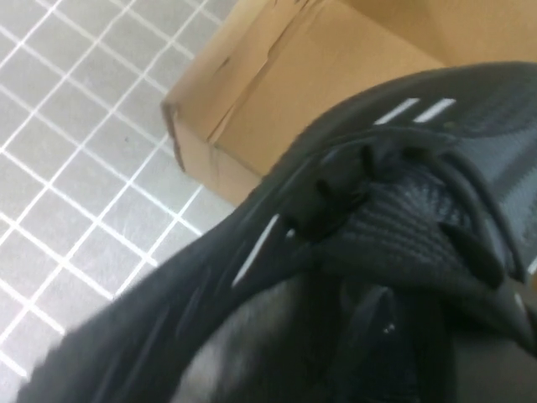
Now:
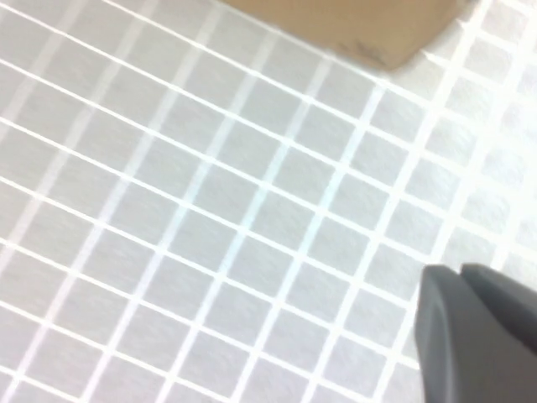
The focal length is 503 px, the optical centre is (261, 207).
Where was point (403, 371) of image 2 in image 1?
out of view
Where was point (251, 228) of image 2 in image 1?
out of view
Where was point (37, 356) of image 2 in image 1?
out of view
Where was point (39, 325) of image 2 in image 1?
out of view
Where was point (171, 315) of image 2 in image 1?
out of view
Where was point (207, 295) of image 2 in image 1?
out of view
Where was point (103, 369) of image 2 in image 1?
out of view
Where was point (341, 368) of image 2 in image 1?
out of view
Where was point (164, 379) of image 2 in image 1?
out of view
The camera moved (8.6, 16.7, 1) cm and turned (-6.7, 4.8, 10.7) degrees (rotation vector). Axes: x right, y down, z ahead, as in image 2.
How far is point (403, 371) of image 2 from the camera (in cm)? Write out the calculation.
Same point in image 1: out of view, so can't triangulate
Estimated depth ~ 37.7 cm
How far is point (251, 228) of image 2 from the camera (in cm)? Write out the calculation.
Same point in image 1: out of view, so can't triangulate
Estimated depth ~ 37.9 cm
